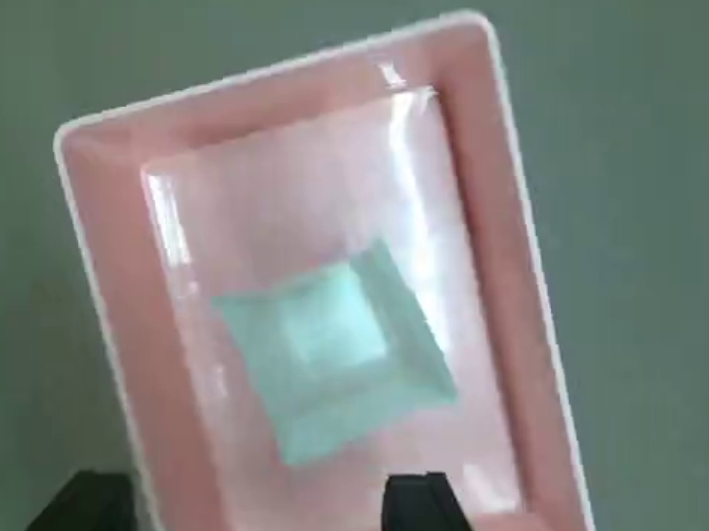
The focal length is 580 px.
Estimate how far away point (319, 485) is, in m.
0.425
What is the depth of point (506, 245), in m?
0.338
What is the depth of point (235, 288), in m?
0.416
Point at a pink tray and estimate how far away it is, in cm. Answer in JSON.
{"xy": [243, 182], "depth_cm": 40.9}
